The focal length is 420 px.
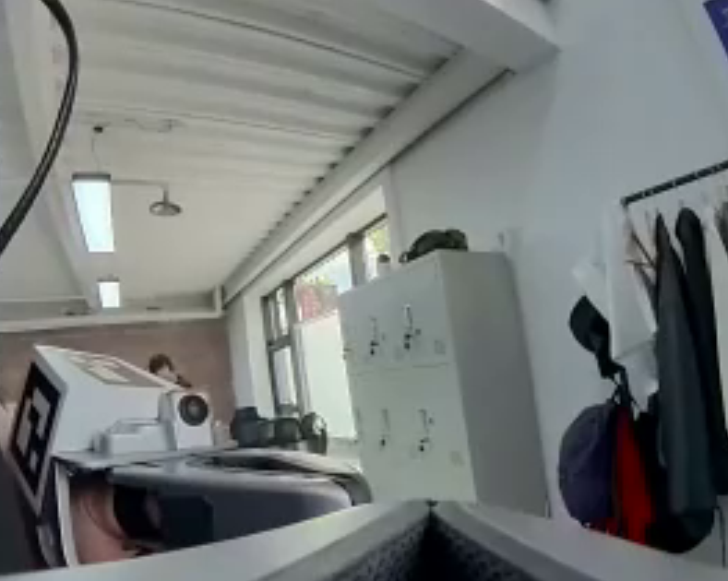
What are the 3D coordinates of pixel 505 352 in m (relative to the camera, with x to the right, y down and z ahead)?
(0.595, 0.266, 1.704)

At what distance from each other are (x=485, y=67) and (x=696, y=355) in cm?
167.0

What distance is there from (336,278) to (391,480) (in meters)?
2.423

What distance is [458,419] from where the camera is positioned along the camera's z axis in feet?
5.101

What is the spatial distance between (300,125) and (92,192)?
1.277 metres

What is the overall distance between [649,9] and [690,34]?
22.0 cm

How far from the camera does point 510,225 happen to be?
1859mm

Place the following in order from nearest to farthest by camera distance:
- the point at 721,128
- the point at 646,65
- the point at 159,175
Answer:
1. the point at 721,128
2. the point at 646,65
3. the point at 159,175

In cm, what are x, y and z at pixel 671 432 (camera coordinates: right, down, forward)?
(72.8, 34.5, 81.2)

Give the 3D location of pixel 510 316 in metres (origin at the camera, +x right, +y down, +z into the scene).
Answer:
(0.642, 0.114, 1.769)

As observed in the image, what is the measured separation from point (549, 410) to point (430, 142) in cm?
161.7

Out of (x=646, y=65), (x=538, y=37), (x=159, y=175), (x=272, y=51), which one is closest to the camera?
(x=646, y=65)

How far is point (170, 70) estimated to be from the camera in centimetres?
191.9

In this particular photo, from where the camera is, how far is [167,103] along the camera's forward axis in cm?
217.2

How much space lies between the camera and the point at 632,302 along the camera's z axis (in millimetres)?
1093

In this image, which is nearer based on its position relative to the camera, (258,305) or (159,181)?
(159,181)

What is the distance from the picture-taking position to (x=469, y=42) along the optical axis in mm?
1593

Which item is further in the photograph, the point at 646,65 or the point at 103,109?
the point at 103,109

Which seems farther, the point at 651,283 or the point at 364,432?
the point at 364,432

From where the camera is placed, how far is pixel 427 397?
170.0 cm

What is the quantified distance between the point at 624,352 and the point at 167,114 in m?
2.524

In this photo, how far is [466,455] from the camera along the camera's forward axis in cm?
151.7

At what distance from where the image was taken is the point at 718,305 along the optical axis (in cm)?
75.5
